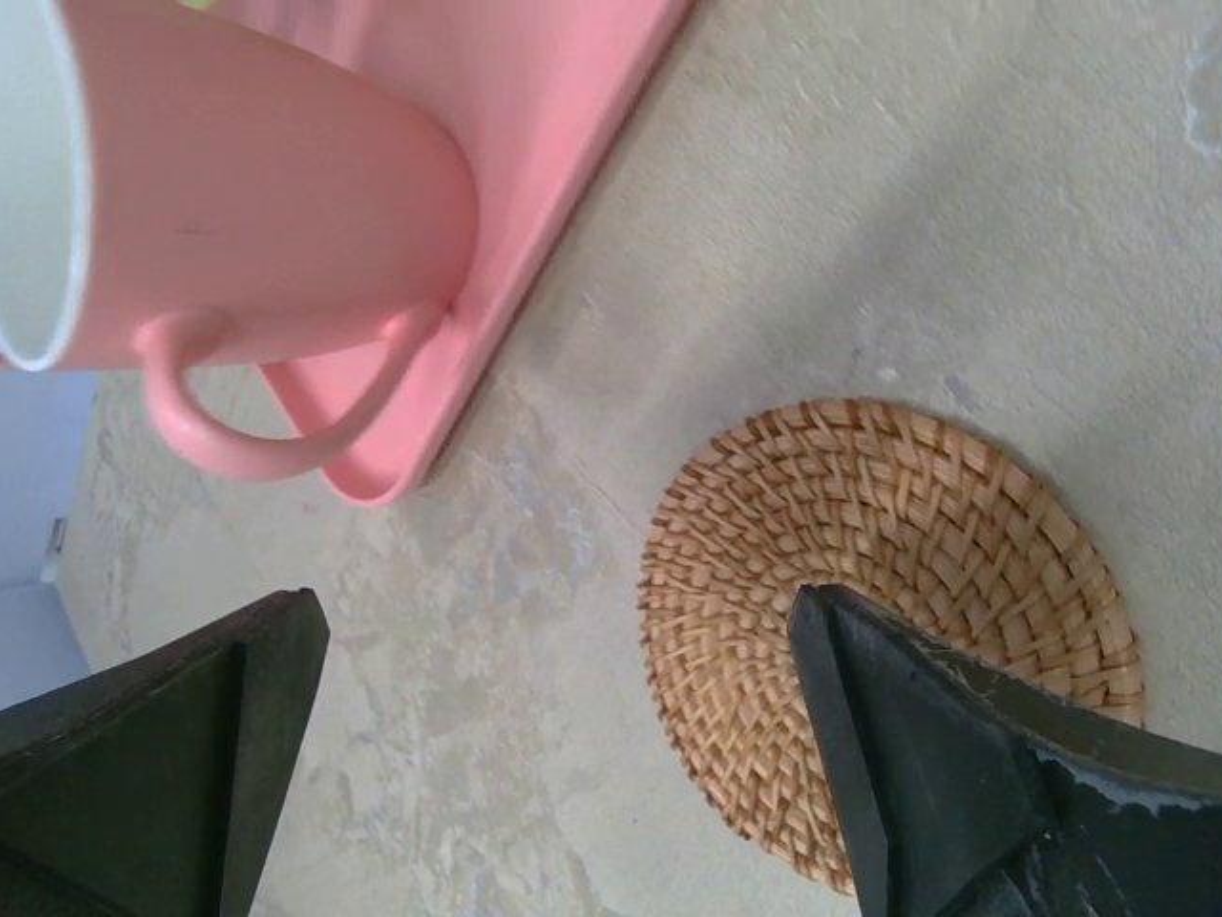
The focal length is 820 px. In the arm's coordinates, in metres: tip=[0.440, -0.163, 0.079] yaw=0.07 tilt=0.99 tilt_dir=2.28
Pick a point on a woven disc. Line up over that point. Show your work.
Woven disc: at (871, 553)
Where the gripper would land: (723, 561)
Error right in the image ≈ 0.035 m
Error up in the image ≈ 0.007 m
Image right, in the arm's axes = (cos(yaw), sin(yaw)) = (cos(0.07), sin(0.07)) = (0.998, 0.070)
Image up, in the arm's axes = (-sin(yaw), cos(yaw)) = (-0.070, 0.998)
Move = error right · image right + error up · image up = 0.035 · (0.998, 0.070) + 0.007 · (-0.070, 0.998) = (0.034, 0.009) m
New position = tip + move = (0.440, -0.163) + (0.034, 0.009) = (0.474, -0.154) m
Length of the move = √(0.034² + 0.009²) = 0.035 m
Lined up already (within 0.02 m)? 0.035 ≥ 0.02, so no
